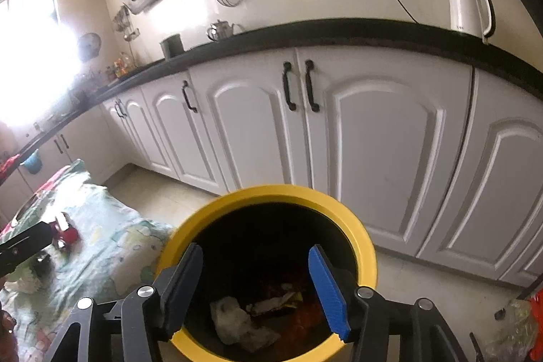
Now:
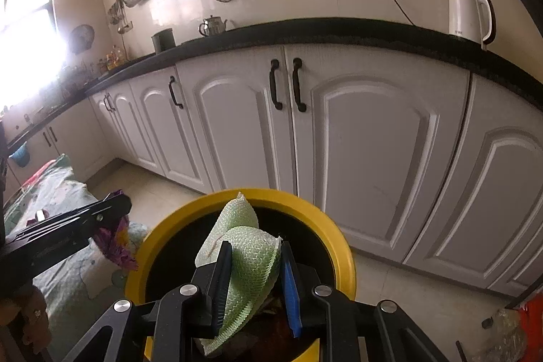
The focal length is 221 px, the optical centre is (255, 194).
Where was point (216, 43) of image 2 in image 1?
[227, 47]
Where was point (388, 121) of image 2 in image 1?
[397, 118]
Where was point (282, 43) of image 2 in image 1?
[293, 46]
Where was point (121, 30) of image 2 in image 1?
[127, 37]
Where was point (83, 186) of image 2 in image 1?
[103, 188]
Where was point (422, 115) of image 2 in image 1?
[429, 111]
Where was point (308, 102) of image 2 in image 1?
[321, 103]
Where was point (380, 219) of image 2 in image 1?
[393, 213]
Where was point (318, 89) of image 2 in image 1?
[330, 89]
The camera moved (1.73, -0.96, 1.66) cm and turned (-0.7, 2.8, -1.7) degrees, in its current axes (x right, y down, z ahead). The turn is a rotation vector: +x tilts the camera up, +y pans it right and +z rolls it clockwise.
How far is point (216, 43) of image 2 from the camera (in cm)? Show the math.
Match in image 1: (227, 47)
Lens distortion: too large to triangulate
Depth ≈ 46.3 cm
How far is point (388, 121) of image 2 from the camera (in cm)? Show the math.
Match in image 1: (397, 118)
Lens distortion: too large to triangulate
Depth ≈ 37.5 cm
